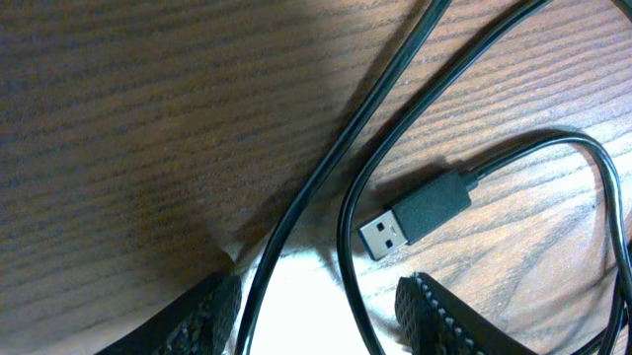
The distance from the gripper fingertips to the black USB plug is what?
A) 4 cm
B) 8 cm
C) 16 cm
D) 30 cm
A)
